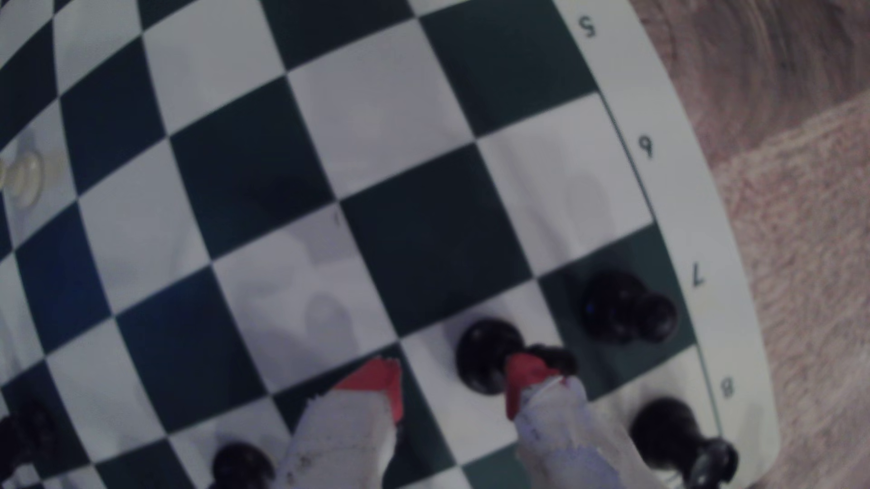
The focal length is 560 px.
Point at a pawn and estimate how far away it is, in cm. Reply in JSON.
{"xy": [626, 313], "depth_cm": 12.0}
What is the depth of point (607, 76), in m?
0.141
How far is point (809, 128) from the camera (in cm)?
14.9
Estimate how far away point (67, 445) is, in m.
0.126
